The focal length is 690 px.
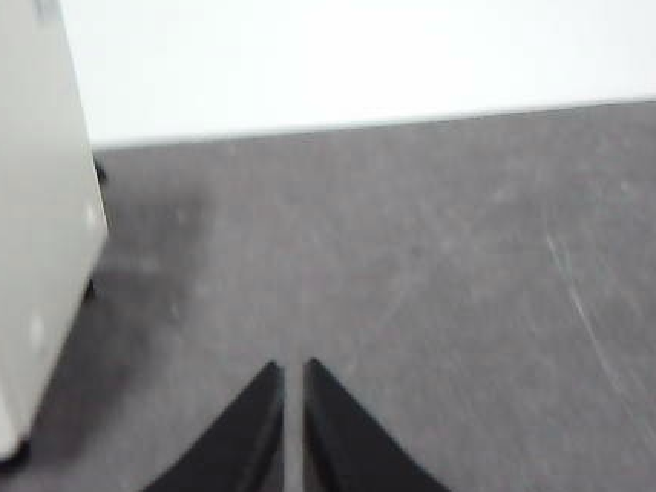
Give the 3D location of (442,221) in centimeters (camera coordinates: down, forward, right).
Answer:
(-1.8, 51.8, 8.4)

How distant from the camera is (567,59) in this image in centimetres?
70.5

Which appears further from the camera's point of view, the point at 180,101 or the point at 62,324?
the point at 180,101

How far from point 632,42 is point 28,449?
657mm

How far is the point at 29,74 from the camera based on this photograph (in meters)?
0.330

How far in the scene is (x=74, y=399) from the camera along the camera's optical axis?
1.170 feet

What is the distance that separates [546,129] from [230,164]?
30.8 cm

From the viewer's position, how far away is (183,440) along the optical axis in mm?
328

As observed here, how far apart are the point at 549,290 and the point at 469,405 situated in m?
0.120

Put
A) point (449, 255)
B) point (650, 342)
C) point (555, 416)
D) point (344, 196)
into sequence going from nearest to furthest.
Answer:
point (555, 416)
point (650, 342)
point (449, 255)
point (344, 196)

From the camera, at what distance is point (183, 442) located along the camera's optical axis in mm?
327

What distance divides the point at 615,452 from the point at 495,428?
0.163ft

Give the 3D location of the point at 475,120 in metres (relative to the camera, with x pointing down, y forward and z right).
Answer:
(-0.131, 0.724, 0.153)

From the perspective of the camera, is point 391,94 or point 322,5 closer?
point 322,5

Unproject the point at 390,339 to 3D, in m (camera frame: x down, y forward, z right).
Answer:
(0.052, 0.391, 0.034)

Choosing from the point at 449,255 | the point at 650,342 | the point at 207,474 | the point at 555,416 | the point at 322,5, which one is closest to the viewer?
the point at 207,474

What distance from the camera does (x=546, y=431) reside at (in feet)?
1.064

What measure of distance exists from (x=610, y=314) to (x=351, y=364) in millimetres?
151

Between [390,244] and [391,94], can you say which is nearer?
[390,244]

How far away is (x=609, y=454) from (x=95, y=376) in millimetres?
255

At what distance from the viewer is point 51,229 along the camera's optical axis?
339mm

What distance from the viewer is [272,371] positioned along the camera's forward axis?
0.372 ft

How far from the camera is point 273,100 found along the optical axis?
27.21 inches
